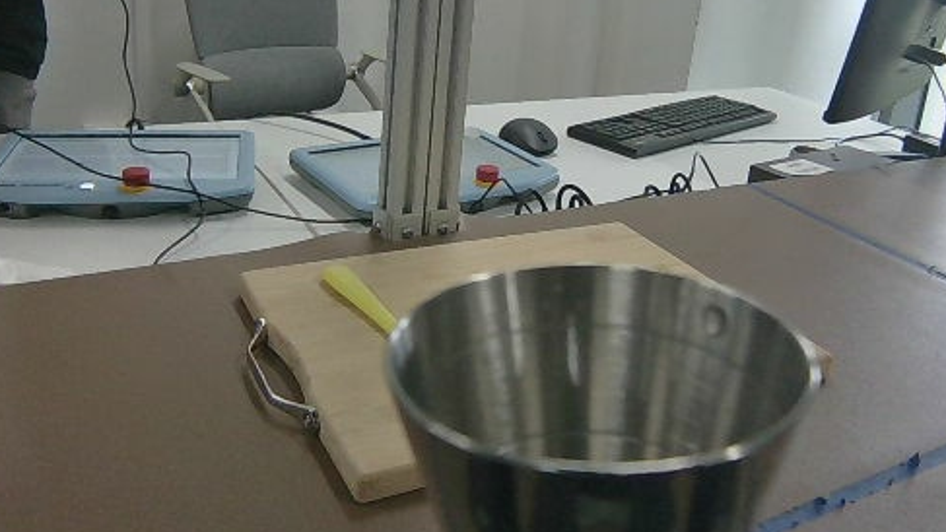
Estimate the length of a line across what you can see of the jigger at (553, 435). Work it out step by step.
Actual size ≈ 7.6 cm
Edge pixels: (408, 435), (787, 435)
Size in pixels = 787 - 408 = 379 px
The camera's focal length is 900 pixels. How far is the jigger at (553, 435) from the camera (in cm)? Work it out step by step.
Depth = focal length * actual size / size in pixels = 900 * 7.6 / 379 = 18.0 cm
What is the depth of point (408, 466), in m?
0.445
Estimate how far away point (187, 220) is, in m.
0.996
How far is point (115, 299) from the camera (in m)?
0.609
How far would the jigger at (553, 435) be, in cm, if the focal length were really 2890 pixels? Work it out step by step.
Depth = focal length * actual size / size in pixels = 2890 * 7.6 / 379 = 58.0 cm
